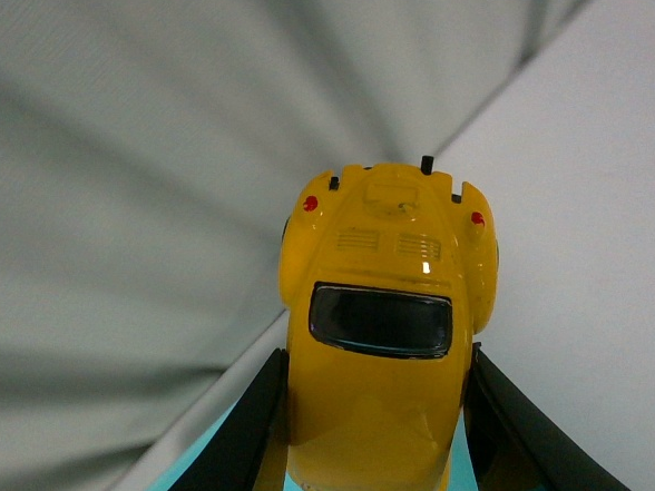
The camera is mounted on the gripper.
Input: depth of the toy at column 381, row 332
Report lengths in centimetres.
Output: 8.2 centimetres
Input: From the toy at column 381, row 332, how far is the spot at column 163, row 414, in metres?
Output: 0.355 metres
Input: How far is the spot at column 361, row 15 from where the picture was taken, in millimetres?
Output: 223 millimetres
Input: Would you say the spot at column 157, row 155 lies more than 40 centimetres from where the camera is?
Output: No
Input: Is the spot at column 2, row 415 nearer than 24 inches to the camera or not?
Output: Yes
